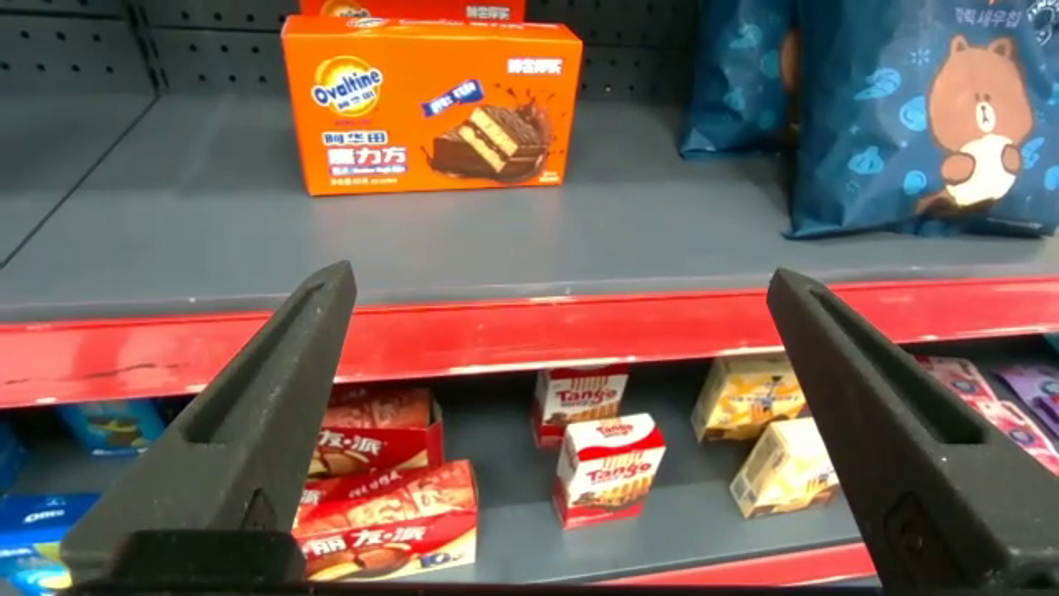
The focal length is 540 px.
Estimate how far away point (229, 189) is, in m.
0.343
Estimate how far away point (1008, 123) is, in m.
0.329
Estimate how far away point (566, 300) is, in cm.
30.5
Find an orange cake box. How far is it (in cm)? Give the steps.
Position in the image: (432, 100)
Opposite edges: (294, 104), (574, 113)
Size in the image = sqrt((574 - 294)**2 + (113 - 104)**2) = 280 px
Actual size ~ 17.2 cm
Depth = focal length * actual size / size in the image = 540 * 17.2 / 280 = 33.2 cm
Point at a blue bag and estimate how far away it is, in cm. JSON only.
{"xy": [929, 154], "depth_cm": 32.3}
